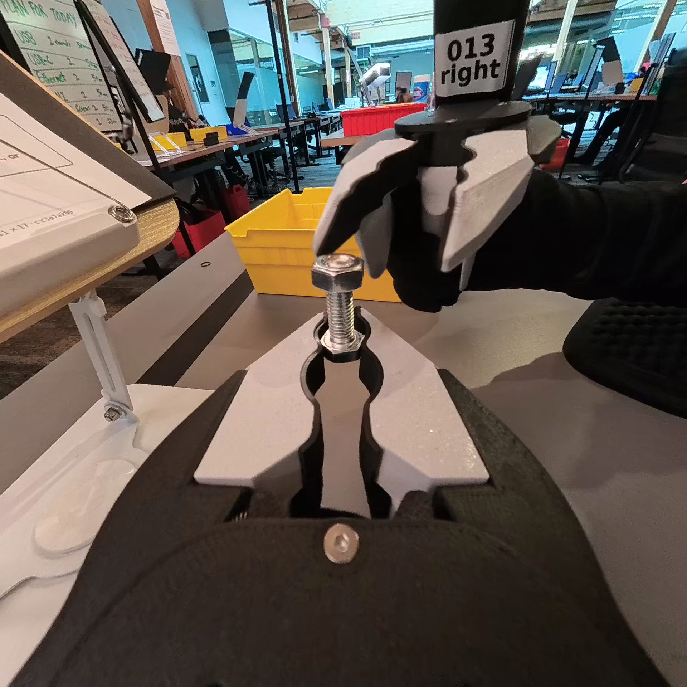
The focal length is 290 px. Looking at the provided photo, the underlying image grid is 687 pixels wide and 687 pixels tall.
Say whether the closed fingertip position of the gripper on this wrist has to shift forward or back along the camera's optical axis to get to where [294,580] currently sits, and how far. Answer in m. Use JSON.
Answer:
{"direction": "back", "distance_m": 0.107}

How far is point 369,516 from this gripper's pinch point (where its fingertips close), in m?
0.141

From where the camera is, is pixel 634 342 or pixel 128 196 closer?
pixel 128 196

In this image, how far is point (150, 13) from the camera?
2953 millimetres

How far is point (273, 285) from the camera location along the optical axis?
423 millimetres

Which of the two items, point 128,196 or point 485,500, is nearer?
point 485,500

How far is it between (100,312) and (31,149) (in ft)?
0.313

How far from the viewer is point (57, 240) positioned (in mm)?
131

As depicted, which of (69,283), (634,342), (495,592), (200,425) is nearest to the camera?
(495,592)

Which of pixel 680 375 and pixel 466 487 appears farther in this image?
pixel 680 375

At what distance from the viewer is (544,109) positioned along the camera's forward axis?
13.478 feet

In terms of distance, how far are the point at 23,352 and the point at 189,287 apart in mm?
1875

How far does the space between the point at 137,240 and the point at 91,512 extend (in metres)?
0.189

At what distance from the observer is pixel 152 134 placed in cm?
205.0

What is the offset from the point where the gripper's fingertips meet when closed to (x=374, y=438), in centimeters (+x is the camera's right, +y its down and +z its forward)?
(0.8, 3.9, -8.0)

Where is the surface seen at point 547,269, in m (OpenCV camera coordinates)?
(0.163, -0.059, 0.229)

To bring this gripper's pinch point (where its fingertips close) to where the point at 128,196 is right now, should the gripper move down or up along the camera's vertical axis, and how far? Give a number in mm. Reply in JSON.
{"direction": "up", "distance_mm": 79}

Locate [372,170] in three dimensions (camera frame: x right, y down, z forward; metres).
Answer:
(0.013, -0.076, 0.126)

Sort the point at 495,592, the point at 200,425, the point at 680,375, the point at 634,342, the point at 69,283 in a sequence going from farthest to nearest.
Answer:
the point at 634,342 > the point at 680,375 > the point at 69,283 > the point at 200,425 > the point at 495,592

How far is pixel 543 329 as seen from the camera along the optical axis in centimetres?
32.8

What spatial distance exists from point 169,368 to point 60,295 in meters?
0.201

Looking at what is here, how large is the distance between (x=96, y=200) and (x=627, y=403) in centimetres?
41.8

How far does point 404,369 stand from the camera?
0.310 ft

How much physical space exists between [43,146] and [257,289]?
10.79 inches

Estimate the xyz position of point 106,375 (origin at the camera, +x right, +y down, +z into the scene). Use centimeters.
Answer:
(-18.5, 2.5, 22.5)

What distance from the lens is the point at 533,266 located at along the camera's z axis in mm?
227

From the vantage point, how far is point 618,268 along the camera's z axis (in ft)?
0.743
